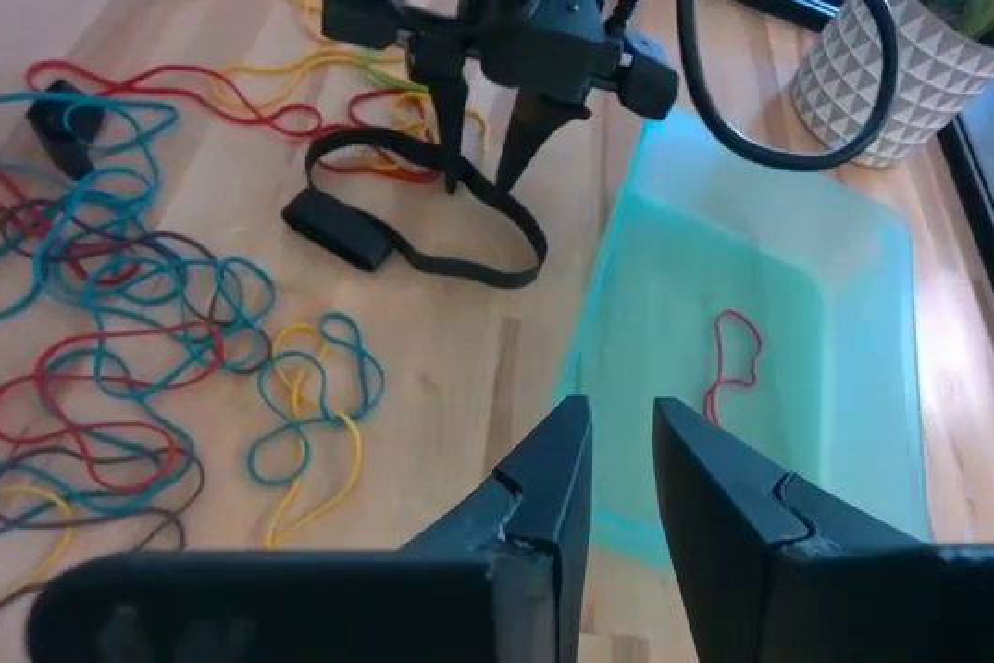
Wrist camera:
Which way is the shallow translucent green plastic bin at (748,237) from the fingertips, left or right, and how far? Report lengths in inches. right 4.3
How much approach distance remains between the fingertips and the shallow translucent green plastic bin? Report lengths in inches. Just the number. 12.8
